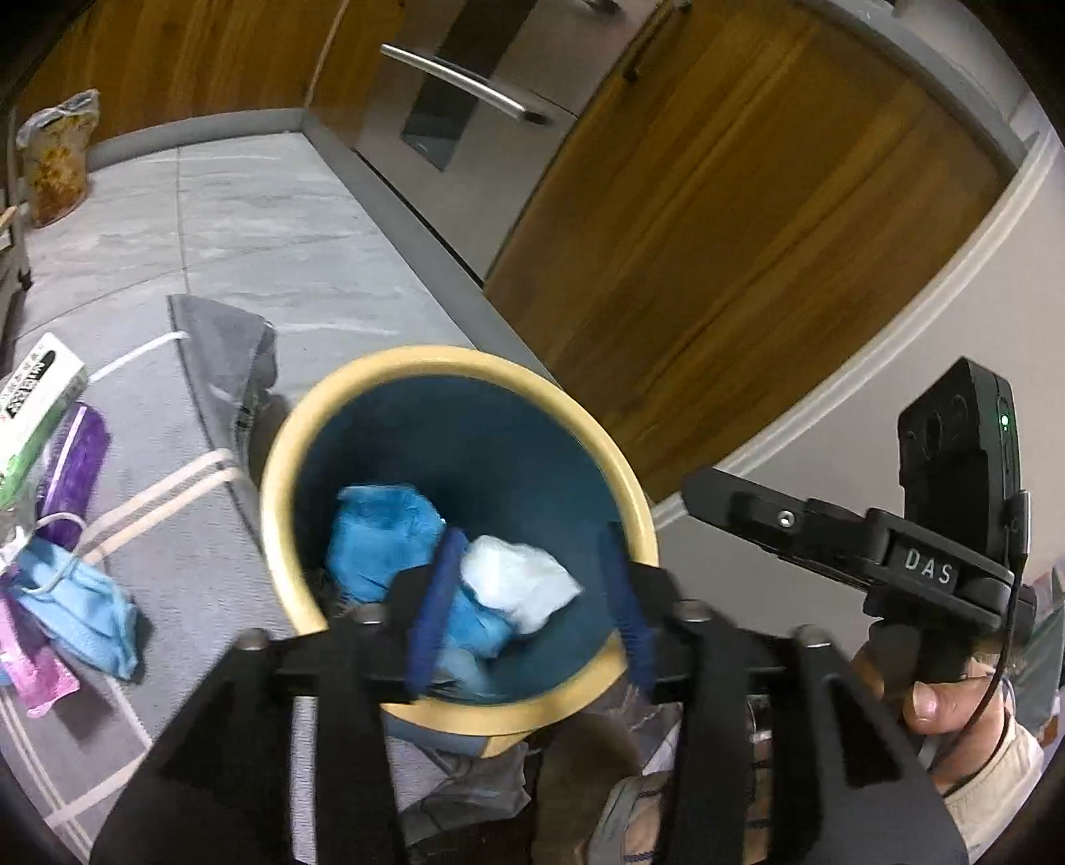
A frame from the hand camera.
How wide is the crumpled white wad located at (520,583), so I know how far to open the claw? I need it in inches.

3.6 inches

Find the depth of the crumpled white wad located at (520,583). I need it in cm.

33.1 centimeters

